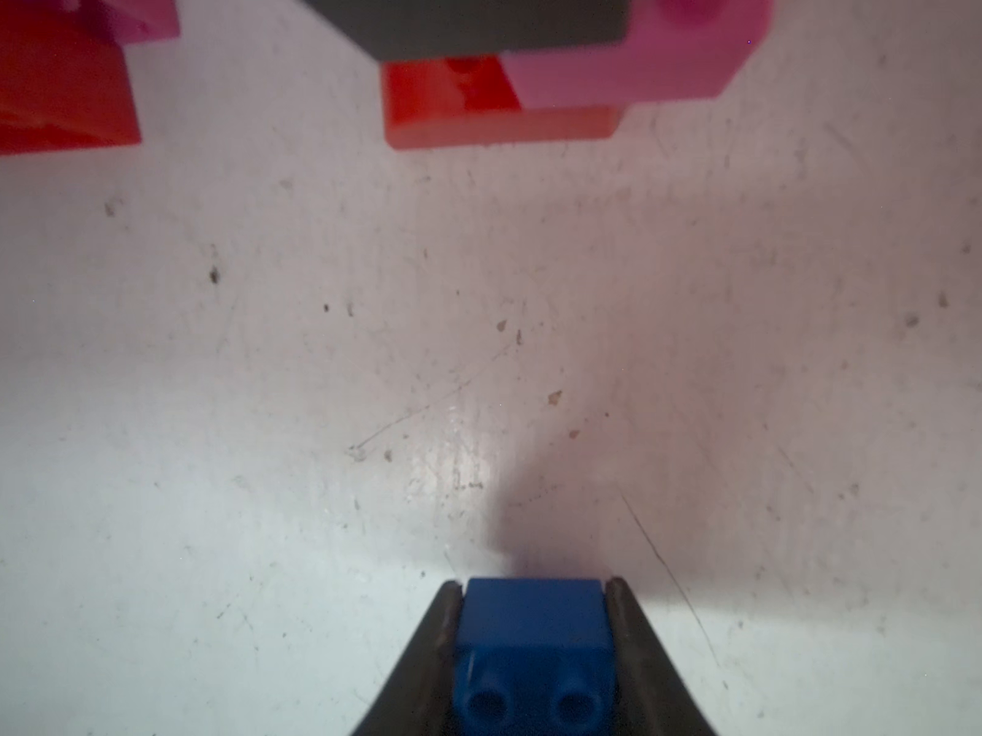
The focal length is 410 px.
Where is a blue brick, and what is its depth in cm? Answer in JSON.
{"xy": [535, 652], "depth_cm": 7.4}
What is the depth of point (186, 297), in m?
0.108
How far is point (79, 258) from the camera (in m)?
0.110
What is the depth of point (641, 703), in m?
0.063
